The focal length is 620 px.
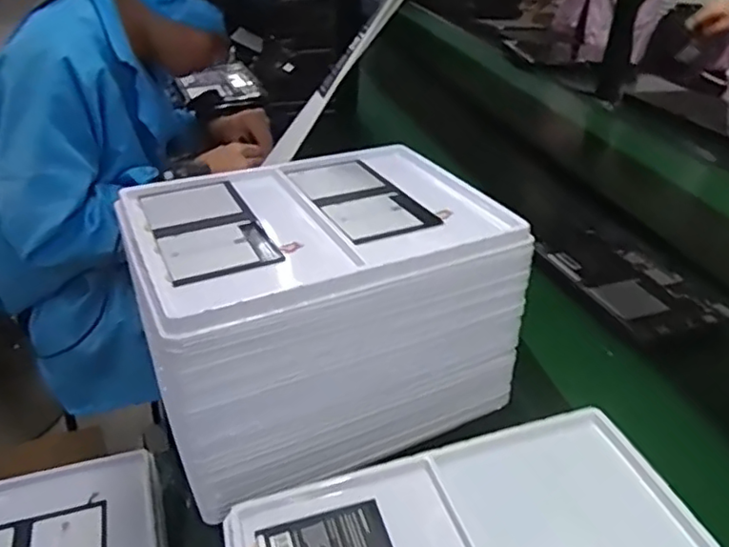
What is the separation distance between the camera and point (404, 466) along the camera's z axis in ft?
1.63

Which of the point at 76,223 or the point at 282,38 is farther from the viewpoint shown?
the point at 282,38

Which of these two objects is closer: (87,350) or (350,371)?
(350,371)

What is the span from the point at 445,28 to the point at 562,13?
0.65 meters

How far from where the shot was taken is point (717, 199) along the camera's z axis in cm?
140.2

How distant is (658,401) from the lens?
3.565 ft

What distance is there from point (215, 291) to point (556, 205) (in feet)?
4.80

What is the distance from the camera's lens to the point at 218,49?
95.0cm

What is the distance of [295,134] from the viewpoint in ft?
2.46

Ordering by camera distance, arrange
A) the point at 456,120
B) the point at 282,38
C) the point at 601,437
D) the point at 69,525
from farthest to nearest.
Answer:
the point at 456,120
the point at 282,38
the point at 69,525
the point at 601,437

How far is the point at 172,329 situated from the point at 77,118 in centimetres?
54.0

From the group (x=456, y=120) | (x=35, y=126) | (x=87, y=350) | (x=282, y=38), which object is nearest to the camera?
(x=35, y=126)

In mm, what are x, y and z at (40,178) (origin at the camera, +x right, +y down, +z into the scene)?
(-428, -125, 815)

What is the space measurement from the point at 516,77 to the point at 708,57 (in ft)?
1.65

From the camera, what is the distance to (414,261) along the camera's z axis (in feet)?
1.68

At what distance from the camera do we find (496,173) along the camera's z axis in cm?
186.1

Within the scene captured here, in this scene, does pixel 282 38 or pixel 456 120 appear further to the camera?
pixel 456 120

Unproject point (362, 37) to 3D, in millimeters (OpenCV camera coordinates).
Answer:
(-2, -268, 703)

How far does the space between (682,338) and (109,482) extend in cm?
71.8

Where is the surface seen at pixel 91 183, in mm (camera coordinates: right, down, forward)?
(-374, -124, 849)

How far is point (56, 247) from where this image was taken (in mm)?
843

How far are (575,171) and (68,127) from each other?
133.9 centimetres

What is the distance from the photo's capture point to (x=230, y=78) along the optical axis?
4.722 ft
